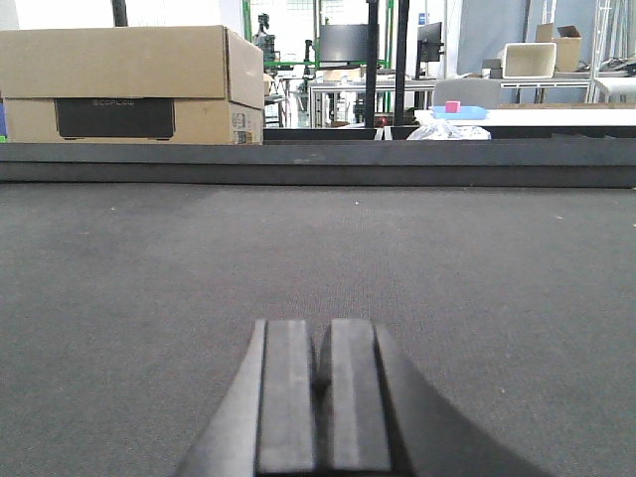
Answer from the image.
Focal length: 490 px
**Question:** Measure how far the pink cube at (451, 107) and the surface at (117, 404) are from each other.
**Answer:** About 78.9 inches.

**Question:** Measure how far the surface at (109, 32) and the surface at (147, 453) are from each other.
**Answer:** About 33.2 inches.

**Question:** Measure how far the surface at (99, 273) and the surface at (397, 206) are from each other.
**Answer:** About 17.4 inches.

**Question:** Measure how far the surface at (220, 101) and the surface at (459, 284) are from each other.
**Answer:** About 23.4 inches.

